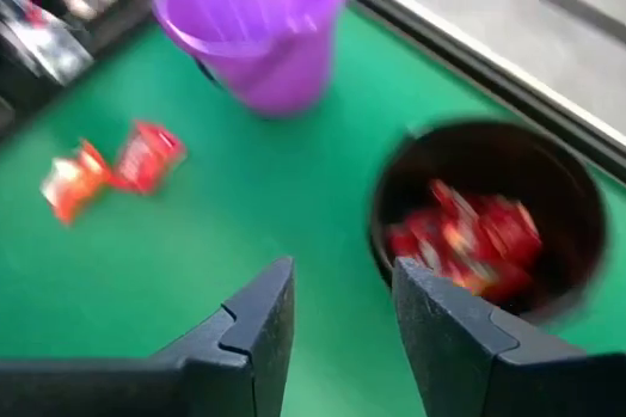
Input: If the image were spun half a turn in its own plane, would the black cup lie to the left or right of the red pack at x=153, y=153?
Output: left
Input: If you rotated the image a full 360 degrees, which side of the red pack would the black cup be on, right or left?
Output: right
